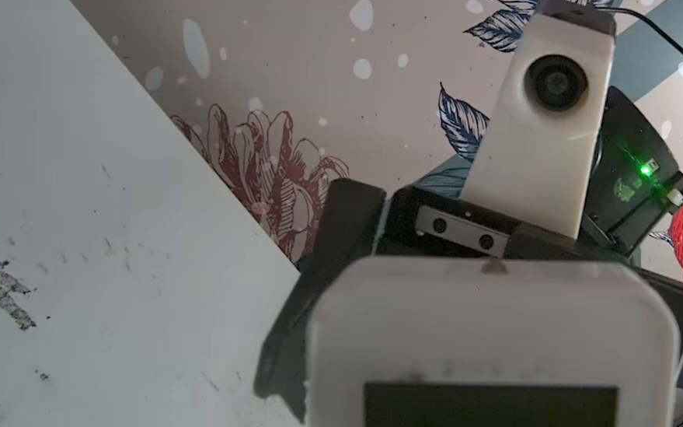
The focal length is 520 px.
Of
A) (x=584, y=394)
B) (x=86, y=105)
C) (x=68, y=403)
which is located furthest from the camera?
(x=86, y=105)

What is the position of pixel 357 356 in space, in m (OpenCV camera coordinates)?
(0.003, 0.018, 0.076)

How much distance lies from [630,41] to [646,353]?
63.8 cm

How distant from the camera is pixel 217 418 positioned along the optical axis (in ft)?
1.568

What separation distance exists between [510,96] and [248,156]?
0.585 m

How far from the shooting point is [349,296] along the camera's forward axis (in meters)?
0.076

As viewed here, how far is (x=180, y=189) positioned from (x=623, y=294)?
56.6 centimetres

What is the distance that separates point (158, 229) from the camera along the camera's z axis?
54.2cm

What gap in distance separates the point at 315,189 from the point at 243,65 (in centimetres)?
17.0

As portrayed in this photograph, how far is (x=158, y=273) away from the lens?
0.514 m

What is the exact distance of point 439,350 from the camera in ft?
0.243

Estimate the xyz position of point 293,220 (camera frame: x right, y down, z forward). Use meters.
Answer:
(-0.056, 0.006, 0.759)

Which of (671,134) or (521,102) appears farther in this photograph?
(671,134)

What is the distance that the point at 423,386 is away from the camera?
75mm

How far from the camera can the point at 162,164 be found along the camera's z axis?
596 millimetres

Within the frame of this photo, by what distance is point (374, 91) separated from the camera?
669mm

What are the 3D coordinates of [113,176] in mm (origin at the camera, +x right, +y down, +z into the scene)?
(-190, -34, 533)

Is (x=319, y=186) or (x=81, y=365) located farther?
(x=319, y=186)

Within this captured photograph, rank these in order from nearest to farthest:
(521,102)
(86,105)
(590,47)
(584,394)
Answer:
(584,394)
(590,47)
(521,102)
(86,105)

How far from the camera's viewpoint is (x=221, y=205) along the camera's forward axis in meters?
0.640

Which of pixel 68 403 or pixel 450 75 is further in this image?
pixel 450 75

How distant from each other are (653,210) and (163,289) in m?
0.403

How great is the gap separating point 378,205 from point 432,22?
48.6 cm
